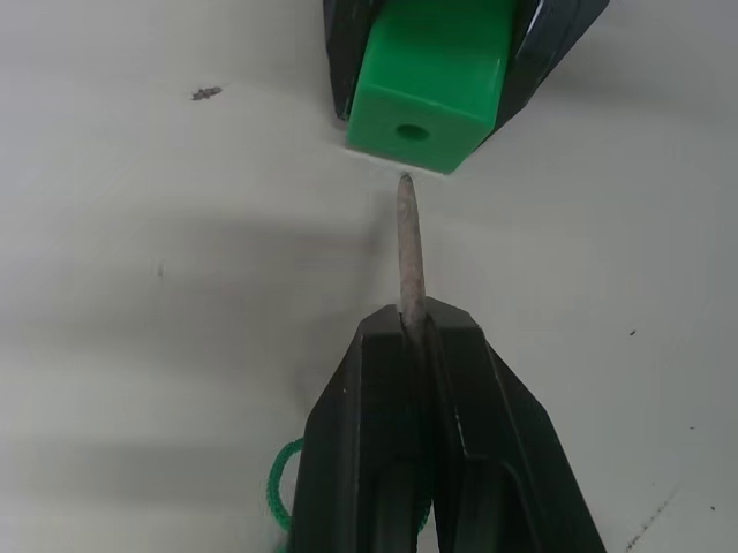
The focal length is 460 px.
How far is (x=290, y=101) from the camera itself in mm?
114

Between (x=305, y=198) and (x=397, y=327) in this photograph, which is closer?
(x=397, y=327)

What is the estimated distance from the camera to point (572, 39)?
0.271 feet

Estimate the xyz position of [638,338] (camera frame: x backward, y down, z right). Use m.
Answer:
(-0.118, 0.016, 0.070)

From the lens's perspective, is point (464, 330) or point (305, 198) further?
point (305, 198)

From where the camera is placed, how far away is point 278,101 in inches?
4.50

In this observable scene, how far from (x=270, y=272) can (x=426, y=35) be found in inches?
2.43

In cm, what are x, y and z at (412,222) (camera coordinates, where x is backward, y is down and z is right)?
(-10.4, -1.2, 1.0)

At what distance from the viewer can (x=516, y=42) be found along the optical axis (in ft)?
0.288

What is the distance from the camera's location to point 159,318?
105 millimetres

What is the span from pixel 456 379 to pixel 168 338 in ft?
0.230

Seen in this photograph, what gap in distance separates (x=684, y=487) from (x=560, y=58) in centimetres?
10.8

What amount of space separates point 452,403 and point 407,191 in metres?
0.064

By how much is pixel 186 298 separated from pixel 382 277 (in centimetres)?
4.6

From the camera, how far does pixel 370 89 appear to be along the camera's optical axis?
0.295 feet

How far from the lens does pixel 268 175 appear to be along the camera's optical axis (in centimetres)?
11.2

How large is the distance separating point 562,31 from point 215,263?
0.087m

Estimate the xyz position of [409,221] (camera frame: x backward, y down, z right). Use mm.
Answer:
(-104, -12, 9)

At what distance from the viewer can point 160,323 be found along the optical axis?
10.4 cm

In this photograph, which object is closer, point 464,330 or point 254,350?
point 464,330

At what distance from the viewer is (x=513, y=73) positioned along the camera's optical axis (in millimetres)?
90
